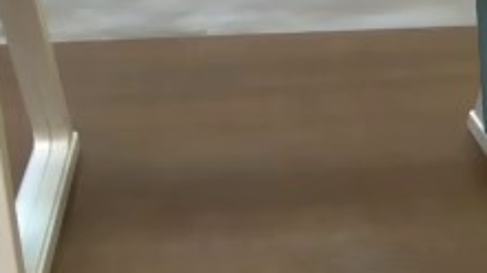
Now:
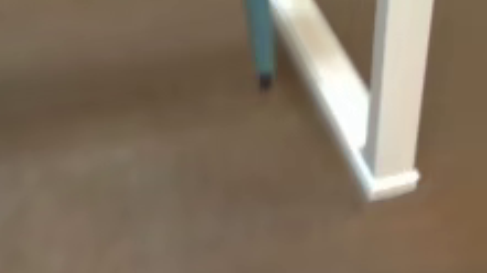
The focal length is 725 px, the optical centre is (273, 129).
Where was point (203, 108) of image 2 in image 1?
[415, 209]
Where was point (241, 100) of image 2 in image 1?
[451, 204]
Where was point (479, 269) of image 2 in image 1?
out of view
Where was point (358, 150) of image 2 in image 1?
out of view
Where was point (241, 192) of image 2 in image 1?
out of view
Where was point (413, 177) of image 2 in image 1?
out of view
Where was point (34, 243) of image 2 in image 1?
out of view
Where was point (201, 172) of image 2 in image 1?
[413, 259]
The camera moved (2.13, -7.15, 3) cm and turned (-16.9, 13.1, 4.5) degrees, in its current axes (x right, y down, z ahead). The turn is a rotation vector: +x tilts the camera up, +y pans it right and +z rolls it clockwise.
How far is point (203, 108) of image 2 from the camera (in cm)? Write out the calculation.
Same point in image 1: (415, 209)
Lens distortion: small
Corrected for the turn = (415, 209) rotated by (16.9, -13.1, -4.5) degrees = (244, -12)
Shift in y = -12 − 108 = -120 px
Pixels from centre = -12 − 129 = -141 px
Depth = (focal length × move down − pixels from centre × move ahead) / shift = (725 × (-7.15) − (-141) × 3) / (-120) = (-5183.75 − (-423)) / (-120) = -4760.75 / (-120) = 39.7 cm
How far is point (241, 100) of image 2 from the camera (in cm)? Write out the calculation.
Same point in image 1: (451, 204)
Lens distortion: small
Corrected for the turn = (451, 204) rotated by (16.9, -13.1, -4.5) degrees = (279, -19)
Shift in y = -19 − 100 = -119 px
Pixels from centre = -19 − 129 = -148 px
Depth = (focal length × move down − pixels from centre × move ahead) / shift = (725 × (-7.15) − (-148) × 3) / (-119) = (-5183.75 − (-444)) / (-119) = -4739.75 / (-119) = 39.8 cm
